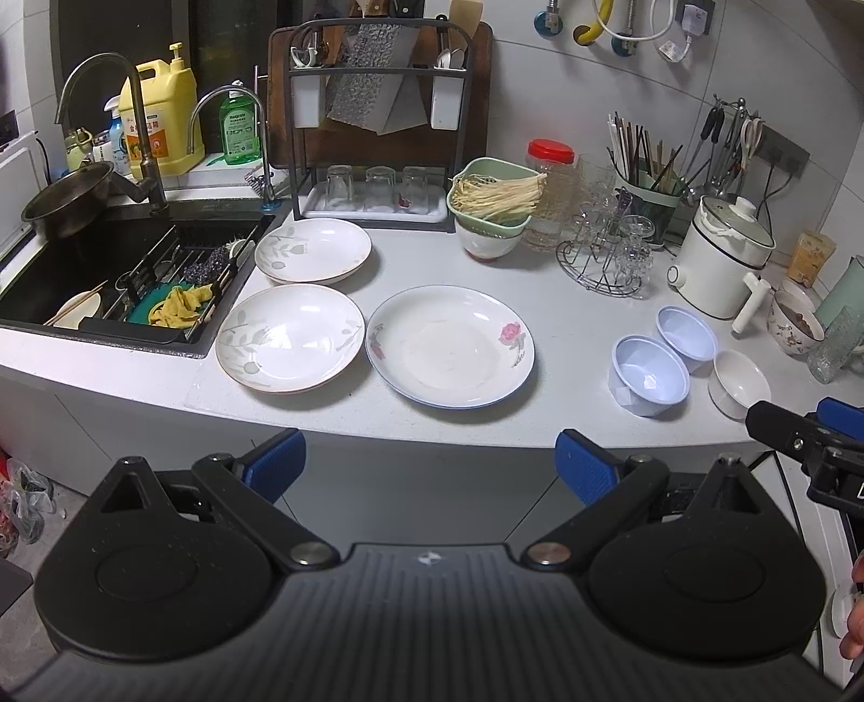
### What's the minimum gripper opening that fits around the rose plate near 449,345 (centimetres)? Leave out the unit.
20.2

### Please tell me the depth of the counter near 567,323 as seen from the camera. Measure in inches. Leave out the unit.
22.7

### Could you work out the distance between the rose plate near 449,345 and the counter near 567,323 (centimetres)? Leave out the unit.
19.2

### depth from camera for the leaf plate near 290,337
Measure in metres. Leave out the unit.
0.506

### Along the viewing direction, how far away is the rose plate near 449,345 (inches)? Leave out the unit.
20.2

